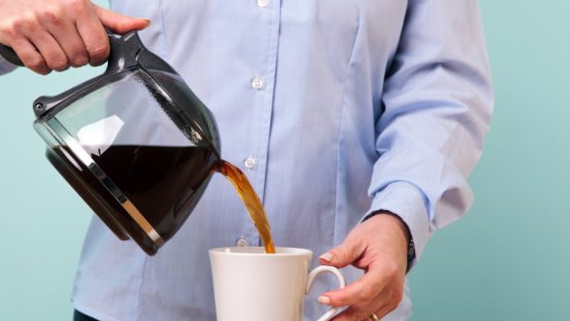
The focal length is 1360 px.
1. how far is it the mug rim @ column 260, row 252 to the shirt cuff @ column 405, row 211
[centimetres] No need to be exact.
15 cm
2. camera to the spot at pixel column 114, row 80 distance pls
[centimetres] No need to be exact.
120 cm
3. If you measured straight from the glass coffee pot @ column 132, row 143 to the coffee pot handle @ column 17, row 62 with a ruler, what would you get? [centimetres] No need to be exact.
15 cm
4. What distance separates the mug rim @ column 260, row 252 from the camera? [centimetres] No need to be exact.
126 cm
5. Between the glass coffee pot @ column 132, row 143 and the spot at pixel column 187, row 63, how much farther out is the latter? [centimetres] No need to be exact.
25 cm
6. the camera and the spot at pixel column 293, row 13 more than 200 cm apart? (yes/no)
no
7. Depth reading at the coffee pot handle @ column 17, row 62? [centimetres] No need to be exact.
124 cm
